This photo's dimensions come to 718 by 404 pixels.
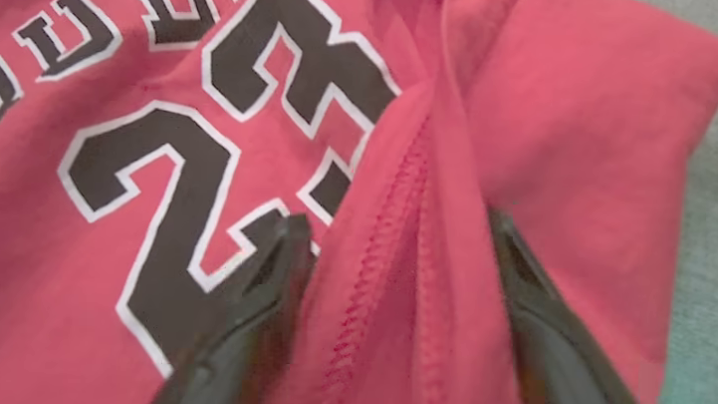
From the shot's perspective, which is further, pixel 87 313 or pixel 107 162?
pixel 107 162

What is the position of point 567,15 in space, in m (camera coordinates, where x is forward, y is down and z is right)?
(0.122, -0.048, 0.054)

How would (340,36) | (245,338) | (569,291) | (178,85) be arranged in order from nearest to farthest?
(245,338) < (569,291) < (340,36) < (178,85)

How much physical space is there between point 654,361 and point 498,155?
5.4 centimetres

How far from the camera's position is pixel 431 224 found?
95 millimetres

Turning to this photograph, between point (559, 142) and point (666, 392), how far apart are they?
0.06 meters

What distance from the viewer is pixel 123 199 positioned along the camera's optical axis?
0.422 feet

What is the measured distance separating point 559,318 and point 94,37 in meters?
0.15

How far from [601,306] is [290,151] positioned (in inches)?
3.24

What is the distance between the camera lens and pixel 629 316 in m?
0.10

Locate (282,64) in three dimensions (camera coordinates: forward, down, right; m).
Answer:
(0.135, -0.038, -0.021)

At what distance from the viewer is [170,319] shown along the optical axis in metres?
0.11

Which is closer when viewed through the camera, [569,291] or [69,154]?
[569,291]

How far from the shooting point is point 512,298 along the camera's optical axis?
3.30 inches

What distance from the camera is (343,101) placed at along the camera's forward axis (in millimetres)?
120

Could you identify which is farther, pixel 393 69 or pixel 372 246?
pixel 393 69

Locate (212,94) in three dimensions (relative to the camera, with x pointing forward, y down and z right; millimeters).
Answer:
(143, -31, -42)

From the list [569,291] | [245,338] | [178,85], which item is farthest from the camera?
[178,85]

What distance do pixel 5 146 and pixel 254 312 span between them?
0.09 metres

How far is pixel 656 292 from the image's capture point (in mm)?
100

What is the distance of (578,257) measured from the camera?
0.10 m

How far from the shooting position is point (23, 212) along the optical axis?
125 millimetres

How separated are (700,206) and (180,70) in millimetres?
152
